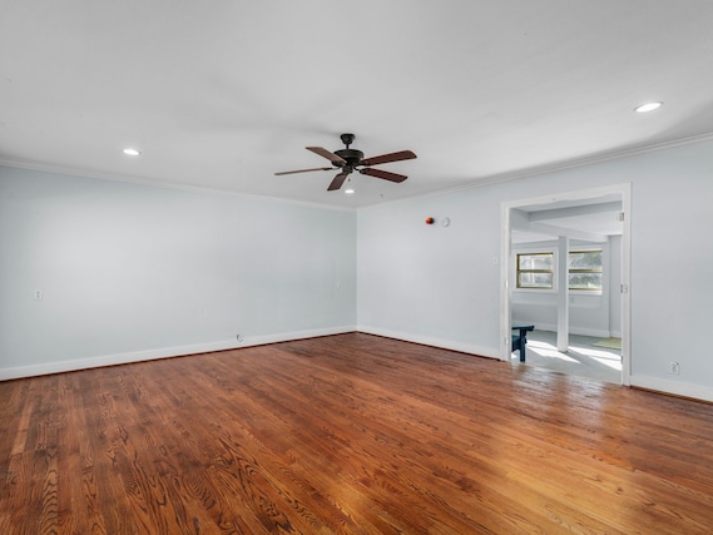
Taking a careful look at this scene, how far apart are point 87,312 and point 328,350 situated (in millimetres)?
3297

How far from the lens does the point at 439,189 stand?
19.1ft

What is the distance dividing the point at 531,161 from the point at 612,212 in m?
2.57

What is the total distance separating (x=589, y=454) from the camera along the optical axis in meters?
2.58

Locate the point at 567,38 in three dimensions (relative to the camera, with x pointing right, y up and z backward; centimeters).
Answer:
(114, 124, -204)

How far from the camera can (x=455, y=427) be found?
2.98 meters

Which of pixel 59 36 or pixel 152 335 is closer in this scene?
pixel 59 36

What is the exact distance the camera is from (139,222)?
4.97 meters

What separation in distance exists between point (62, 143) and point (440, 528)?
4.50 metres

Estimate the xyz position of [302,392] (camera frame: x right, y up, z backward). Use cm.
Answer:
(-56, -129, -379)

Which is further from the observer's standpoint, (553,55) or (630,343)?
(630,343)

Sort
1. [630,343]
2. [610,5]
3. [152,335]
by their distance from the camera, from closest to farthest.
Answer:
1. [610,5]
2. [630,343]
3. [152,335]

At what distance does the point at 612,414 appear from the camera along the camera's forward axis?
332 cm

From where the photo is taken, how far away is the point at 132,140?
3.53m

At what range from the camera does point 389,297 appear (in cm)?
684

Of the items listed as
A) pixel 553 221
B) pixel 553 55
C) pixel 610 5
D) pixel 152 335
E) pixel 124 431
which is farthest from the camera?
pixel 553 221

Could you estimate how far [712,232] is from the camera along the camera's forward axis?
3.59 metres

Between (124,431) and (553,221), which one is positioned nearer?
(124,431)

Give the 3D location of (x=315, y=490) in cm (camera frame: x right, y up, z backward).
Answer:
(-24, -128, -211)

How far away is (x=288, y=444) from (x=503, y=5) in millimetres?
2932

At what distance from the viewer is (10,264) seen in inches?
162

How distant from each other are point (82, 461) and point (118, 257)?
3.10m

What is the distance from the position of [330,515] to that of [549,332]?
8.59 m
